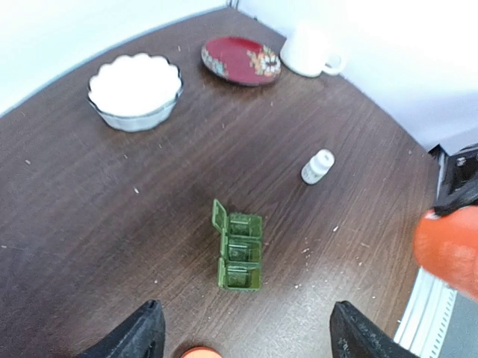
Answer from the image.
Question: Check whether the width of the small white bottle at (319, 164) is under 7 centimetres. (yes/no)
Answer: yes

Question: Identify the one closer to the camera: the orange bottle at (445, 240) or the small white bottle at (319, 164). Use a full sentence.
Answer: Of the orange bottle at (445, 240) and the small white bottle at (319, 164), the shallower in depth is the orange bottle.

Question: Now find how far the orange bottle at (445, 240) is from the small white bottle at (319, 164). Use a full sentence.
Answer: The distance from the small white bottle at (319, 164) to the orange bottle at (445, 240) is 8.9 inches.

